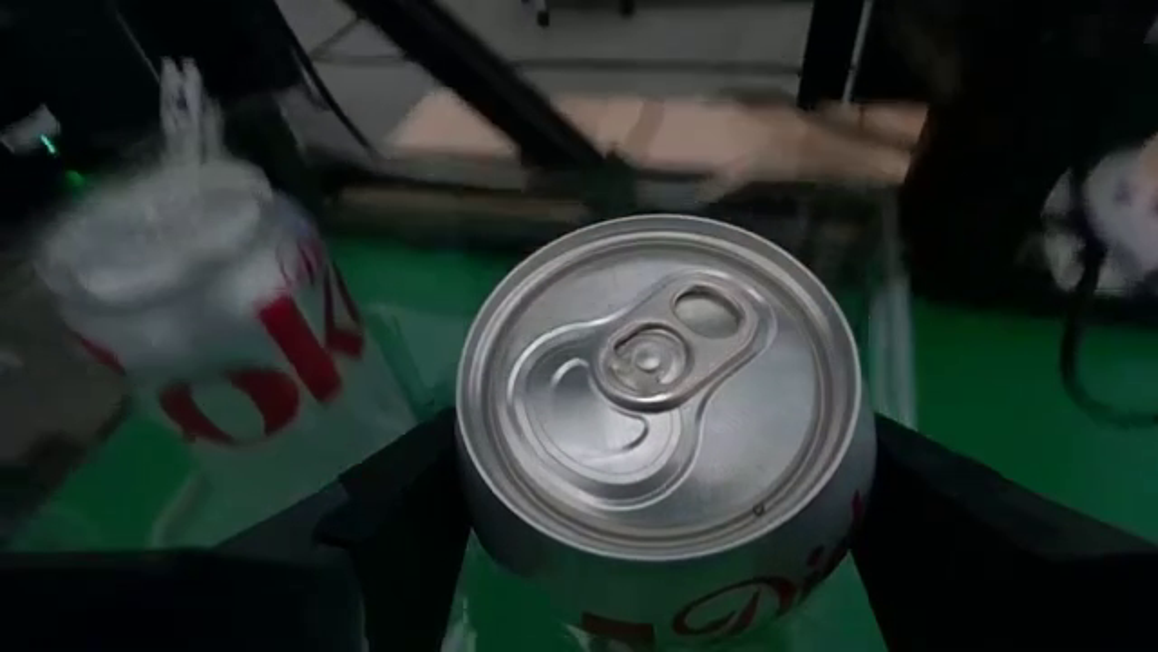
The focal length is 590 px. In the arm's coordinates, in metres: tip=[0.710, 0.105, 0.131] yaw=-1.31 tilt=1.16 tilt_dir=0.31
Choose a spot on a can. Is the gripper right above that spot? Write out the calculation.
Can: at (190, 274)
Where the gripper would land: (641, 428)
Gap right in the image ~ -0.096 m
Gap up in the image ~ 0.034 m
Image right, in the arm's axes = (cos(yaw), sin(yaw)) = (cos(-1.31), sin(-1.31)) = (0.258, -0.966)
Image up, in the arm's axes = (-sin(yaw), cos(yaw)) = (0.966, 0.258)
Move = gap right * image right + gap up * image up = -0.096 * (0.258, -0.966) + 0.034 * (0.966, 0.258) = (0.008, 0.102) m
Target = tip + move = (0.710, 0.105) + (0.008, 0.102) = (0.718, 0.207) m
Length of the move = sqrt(0.008**2 + 0.102**2) = 0.102 m
Lined up (within 0.02 m)? 0.102 >= 0.02, so no
